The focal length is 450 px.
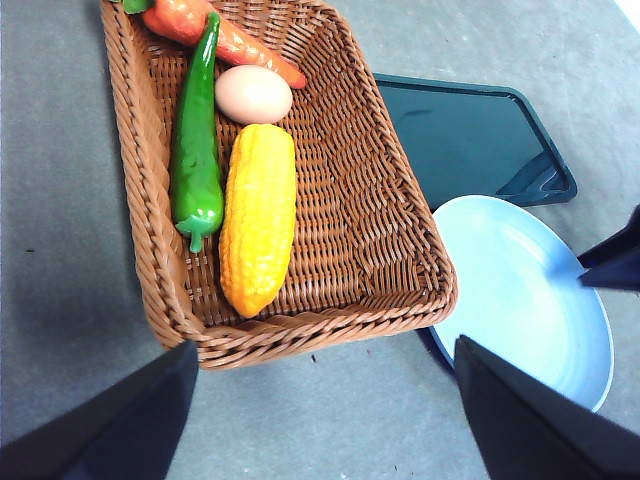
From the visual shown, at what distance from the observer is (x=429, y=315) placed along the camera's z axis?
11.36 inches

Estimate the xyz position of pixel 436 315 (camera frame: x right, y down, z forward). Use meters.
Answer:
(0.070, 0.048, 0.291)

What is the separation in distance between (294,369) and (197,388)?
6.3cm

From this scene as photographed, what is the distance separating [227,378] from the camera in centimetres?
28.2

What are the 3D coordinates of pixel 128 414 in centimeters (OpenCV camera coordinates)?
(-3.8, 3.3, 8.7)

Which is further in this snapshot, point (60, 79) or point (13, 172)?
point (60, 79)

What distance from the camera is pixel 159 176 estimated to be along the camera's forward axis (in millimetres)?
273

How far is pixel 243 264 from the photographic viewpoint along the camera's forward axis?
0.269 m

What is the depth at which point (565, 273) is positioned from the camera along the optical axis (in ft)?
1.451

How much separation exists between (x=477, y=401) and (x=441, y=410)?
0.815 feet

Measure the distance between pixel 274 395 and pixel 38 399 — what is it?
0.129m

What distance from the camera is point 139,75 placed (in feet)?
0.968

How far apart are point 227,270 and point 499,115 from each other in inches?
16.79

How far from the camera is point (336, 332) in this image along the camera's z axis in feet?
0.822

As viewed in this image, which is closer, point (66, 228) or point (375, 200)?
point (66, 228)

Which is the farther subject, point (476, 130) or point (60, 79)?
point (476, 130)

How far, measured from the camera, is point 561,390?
1.258 feet

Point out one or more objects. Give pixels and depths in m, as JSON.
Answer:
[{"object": "brown wicker basket", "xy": [385, 241], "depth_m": 0.339}, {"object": "pinkish egg", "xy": [252, 95], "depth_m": 0.337}, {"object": "corn", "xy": [258, 230], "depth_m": 0.278}, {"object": "green pepper", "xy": [197, 150], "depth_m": 0.300}, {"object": "plate", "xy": [520, 301], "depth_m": 0.414}, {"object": "carrot", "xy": [201, 24], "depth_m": 0.331}]
